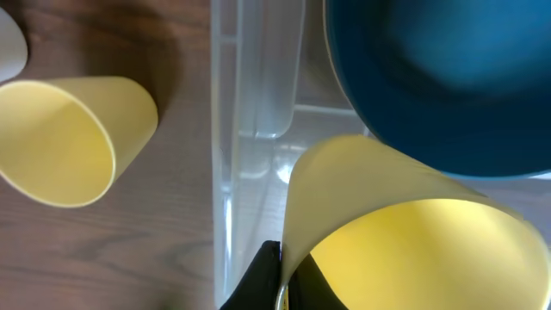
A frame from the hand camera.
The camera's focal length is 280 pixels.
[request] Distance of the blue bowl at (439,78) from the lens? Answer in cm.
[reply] 20.5
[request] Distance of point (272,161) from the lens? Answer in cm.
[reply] 24.7
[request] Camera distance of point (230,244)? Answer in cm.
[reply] 28.8
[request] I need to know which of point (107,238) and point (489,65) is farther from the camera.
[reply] point (107,238)
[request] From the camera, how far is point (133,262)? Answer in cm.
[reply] 30.5
